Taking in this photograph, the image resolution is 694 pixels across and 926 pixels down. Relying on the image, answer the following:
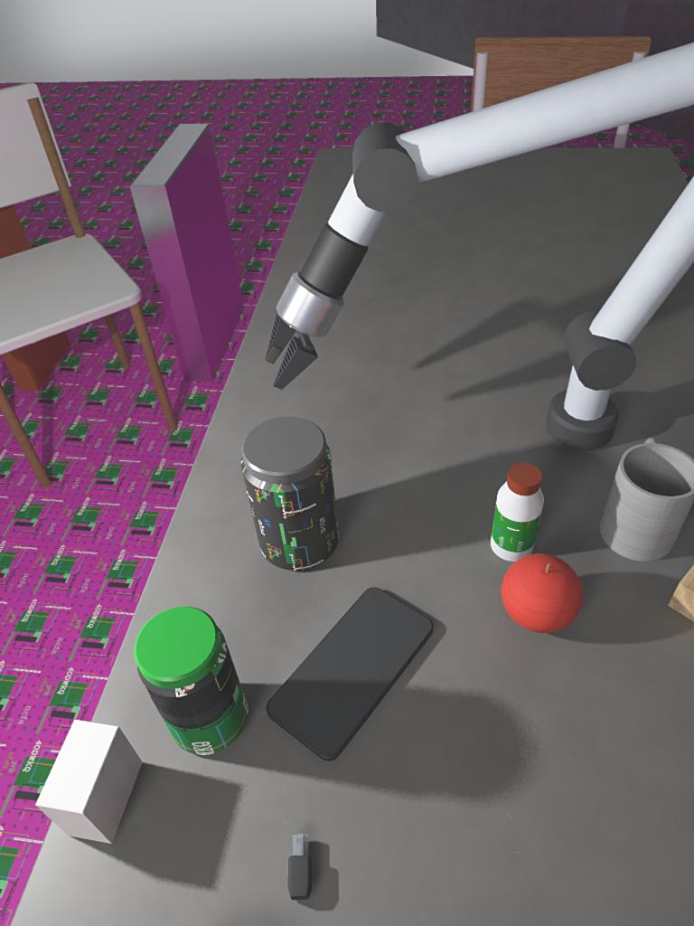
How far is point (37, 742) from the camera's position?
4.588 ft

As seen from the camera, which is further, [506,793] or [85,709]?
[85,709]

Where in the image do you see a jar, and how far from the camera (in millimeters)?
(291, 492), 610 millimeters

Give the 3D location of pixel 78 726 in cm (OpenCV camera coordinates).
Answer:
(-20.4, 20.0, 52.4)

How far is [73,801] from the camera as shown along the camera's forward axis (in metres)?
0.485

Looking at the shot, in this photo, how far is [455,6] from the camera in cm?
412.2

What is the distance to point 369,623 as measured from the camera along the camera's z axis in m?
0.642

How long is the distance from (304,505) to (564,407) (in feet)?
1.151

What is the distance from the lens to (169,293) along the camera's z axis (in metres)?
1.972

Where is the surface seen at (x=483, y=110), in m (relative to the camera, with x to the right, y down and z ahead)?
(0.120, -0.308, 0.605)

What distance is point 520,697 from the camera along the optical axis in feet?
1.945

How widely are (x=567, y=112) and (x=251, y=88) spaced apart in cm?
418.6

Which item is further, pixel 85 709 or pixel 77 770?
pixel 85 709

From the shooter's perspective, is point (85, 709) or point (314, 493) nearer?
point (314, 493)

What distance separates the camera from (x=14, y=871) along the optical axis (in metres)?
1.235

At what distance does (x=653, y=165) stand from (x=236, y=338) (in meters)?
1.421

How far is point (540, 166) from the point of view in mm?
1338

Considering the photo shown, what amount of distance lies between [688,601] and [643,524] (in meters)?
0.078

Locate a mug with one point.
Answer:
[642,512]
